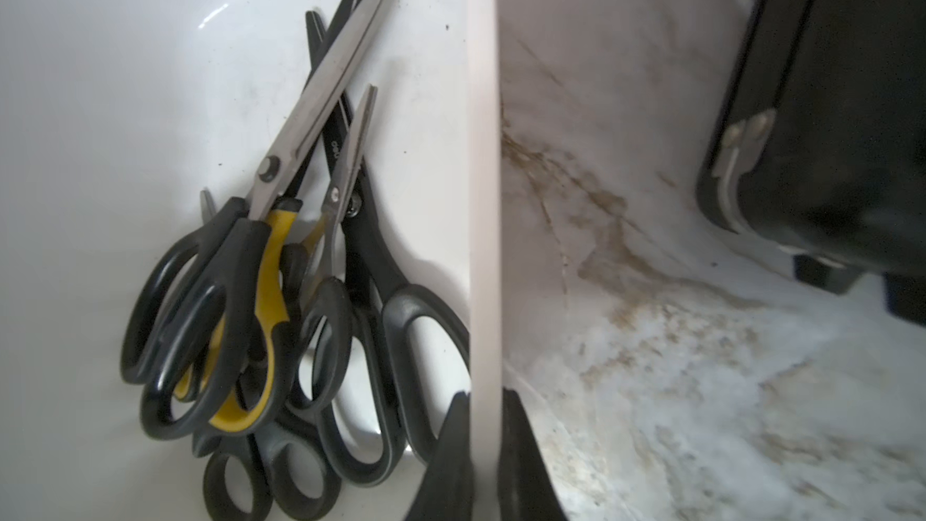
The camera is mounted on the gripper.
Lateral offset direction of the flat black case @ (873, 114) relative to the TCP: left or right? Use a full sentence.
To line up with the flat black case @ (873, 114), the gripper must shift right.
